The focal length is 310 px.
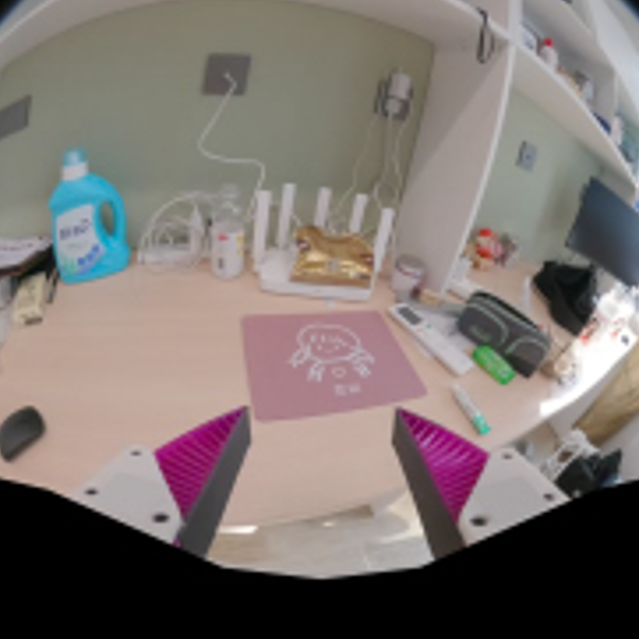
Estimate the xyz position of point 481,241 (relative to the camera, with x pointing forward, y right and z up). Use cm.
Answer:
(84.4, 50.5, 23.4)

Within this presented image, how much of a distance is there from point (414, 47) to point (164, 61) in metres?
0.559

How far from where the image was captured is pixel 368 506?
94.7cm

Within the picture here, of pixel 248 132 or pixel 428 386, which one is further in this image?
pixel 248 132

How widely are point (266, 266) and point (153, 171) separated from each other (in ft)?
1.083

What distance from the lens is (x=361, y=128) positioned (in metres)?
0.602

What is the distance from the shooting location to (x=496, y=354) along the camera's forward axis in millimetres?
516

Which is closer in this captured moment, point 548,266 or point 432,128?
point 432,128

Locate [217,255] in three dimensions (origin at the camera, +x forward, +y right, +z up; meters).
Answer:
(0.563, -0.197, 0.120)

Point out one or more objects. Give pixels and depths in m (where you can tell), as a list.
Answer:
- keyboard (432, 337): 0.534 m
- monitor (612, 241)
- light wooden desk (139, 383): 0.373 m
- white router (277, 270): 0.597 m
- blue detergent bottle (86, 224): 0.444 m
- black mouse (19, 436)

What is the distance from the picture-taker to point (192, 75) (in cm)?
42.6

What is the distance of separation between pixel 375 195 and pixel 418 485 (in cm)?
72.2

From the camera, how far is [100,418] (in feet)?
1.021

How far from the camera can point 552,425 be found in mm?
1373

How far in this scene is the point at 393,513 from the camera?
0.929 m

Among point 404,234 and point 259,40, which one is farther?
point 404,234

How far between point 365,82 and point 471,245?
1.945ft

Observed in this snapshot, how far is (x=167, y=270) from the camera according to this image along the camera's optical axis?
59.3 cm
